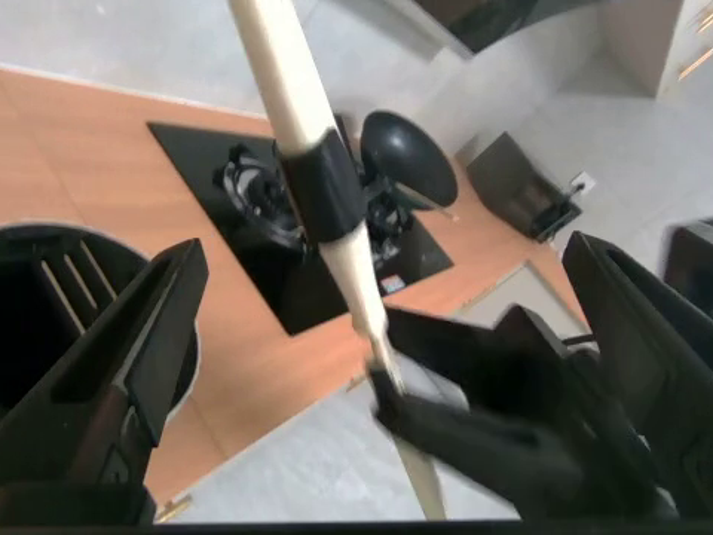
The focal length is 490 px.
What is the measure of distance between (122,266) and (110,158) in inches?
17.38

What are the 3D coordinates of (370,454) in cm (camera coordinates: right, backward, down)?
(5.1, -178.8, 69.4)

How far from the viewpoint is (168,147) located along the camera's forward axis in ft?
2.417

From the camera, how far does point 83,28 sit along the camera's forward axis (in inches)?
26.26

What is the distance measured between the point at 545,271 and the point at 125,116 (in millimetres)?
1450

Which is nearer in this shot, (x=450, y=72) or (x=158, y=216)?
(x=158, y=216)

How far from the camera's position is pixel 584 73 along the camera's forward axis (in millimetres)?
1839

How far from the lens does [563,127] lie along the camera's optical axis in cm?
190.8

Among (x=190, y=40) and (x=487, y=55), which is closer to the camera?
(x=190, y=40)

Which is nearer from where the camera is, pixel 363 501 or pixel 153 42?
pixel 153 42

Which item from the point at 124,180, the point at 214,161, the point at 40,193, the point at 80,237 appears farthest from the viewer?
the point at 214,161

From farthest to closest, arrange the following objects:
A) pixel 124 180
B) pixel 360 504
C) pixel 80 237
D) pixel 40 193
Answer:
pixel 360 504 > pixel 124 180 > pixel 40 193 > pixel 80 237

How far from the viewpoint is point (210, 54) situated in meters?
0.816

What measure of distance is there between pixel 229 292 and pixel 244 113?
0.465 m

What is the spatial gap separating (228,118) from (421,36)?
494 millimetres

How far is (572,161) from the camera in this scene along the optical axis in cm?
191.3

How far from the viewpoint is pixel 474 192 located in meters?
1.759

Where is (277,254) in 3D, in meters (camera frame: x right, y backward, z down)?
(-0.125, -0.755, -0.020)

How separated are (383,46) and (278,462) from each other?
121.8 centimetres

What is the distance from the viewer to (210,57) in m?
0.821

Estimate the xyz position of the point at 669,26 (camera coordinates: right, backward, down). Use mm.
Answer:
(719, -1112, -556)

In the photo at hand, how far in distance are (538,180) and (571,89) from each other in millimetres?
458

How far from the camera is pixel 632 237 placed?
1.850 metres
